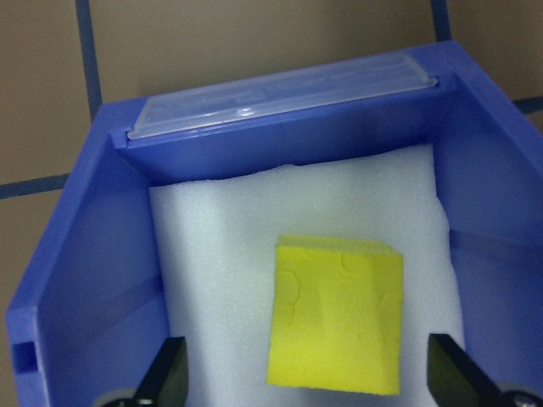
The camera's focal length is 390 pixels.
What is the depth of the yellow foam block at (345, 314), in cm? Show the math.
Physical span ≈ 5.5 cm
Opposite edges: (273, 309), (400, 319)
Span in pixels = √((400 − 273)² + (319 − 309)²) = 127 px
Depth = focal length × physical span / span in pixels = 390 × 5.5 / 127 = 16.9 cm
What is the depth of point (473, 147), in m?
0.184
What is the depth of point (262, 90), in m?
0.210
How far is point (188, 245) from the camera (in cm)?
23.9
